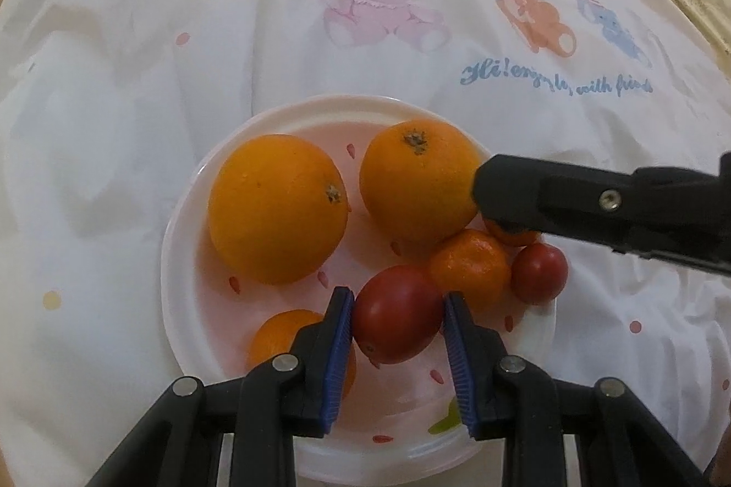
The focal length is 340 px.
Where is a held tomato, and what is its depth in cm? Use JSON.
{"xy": [397, 315], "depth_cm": 10.6}
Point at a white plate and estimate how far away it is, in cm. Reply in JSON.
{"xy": [186, 247], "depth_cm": 12.8}
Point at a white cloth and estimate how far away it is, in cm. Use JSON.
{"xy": [120, 137], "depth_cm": 13.8}
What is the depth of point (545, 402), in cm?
6.3
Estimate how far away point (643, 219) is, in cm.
6.2
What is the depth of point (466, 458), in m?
0.122
